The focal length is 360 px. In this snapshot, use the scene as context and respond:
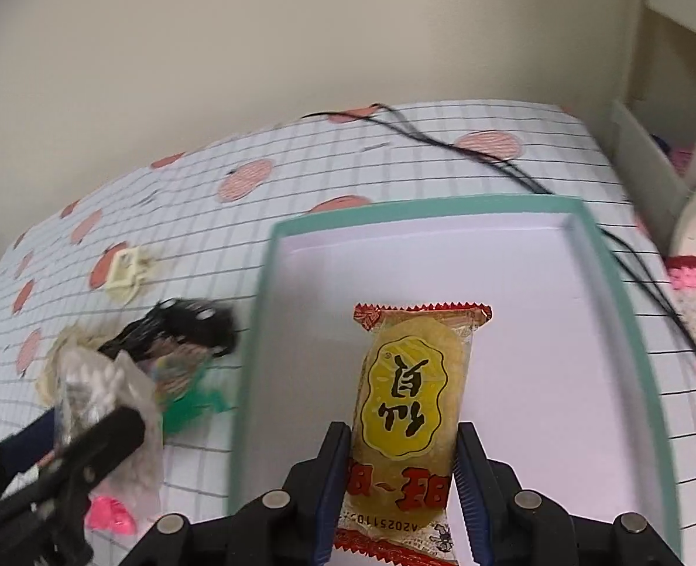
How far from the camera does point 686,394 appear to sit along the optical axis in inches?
5.53

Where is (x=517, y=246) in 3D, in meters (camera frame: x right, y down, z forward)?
(0.117, -0.029, 0.232)

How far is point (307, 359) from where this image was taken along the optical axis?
21.9 centimetres

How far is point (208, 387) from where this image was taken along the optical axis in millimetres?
224

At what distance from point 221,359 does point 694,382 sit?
1.060 feet

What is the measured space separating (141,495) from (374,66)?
47.9 cm

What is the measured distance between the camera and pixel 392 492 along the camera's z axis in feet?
0.32

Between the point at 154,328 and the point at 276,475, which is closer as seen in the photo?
the point at 276,475

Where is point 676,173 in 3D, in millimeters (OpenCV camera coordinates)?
(313, -128, 233)

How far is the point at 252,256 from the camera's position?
293 mm

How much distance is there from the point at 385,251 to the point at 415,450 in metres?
0.17

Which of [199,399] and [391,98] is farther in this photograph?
[391,98]

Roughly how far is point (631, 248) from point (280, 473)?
28.6cm

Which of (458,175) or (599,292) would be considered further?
(458,175)

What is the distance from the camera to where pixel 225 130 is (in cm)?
49.2

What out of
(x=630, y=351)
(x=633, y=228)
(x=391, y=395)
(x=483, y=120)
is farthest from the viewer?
(x=483, y=120)

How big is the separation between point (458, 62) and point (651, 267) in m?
0.33

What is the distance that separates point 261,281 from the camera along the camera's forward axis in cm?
23.4

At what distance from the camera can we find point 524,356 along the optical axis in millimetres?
186

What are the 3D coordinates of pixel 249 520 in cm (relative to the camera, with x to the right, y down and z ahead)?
(-2.4, 5.1, 6.5)

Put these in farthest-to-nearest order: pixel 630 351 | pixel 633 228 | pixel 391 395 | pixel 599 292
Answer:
1. pixel 633 228
2. pixel 599 292
3. pixel 630 351
4. pixel 391 395

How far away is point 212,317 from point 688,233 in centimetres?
35.0

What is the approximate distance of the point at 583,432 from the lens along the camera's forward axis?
0.15m
